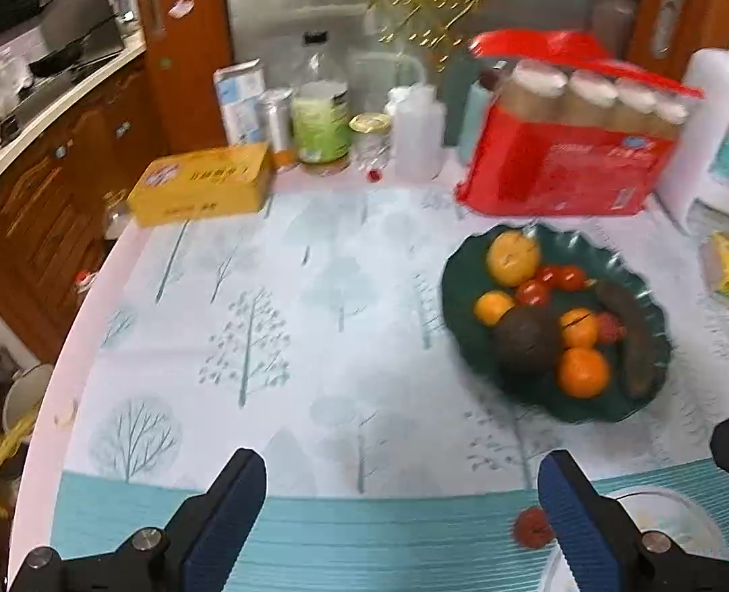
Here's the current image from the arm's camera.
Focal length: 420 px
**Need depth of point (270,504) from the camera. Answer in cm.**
26.8 centimeters.

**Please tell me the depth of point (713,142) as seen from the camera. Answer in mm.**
369 millimeters.

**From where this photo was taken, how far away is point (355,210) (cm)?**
49.2 centimeters.

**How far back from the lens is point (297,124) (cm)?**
50.0 centimeters.

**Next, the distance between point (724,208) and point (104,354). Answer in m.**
0.786 meters.

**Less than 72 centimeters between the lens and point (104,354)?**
Yes.

